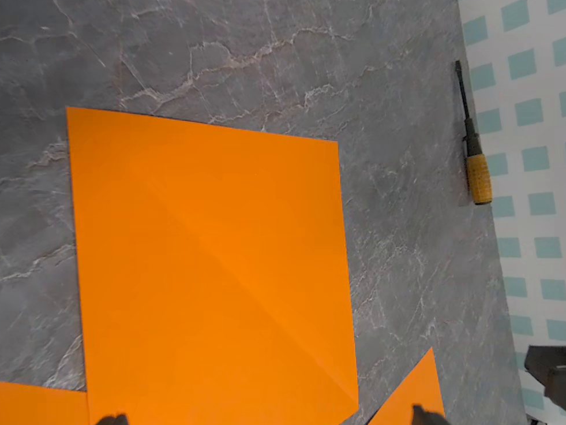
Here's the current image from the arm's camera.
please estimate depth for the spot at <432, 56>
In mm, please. 433 millimeters
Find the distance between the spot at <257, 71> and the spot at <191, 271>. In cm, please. 12.5 centimeters
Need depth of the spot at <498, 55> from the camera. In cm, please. 55.5 centimeters
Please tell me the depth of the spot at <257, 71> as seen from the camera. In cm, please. 24.6 centimeters
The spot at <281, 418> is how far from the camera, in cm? 23.8 centimeters
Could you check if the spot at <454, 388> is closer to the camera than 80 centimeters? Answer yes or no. Yes
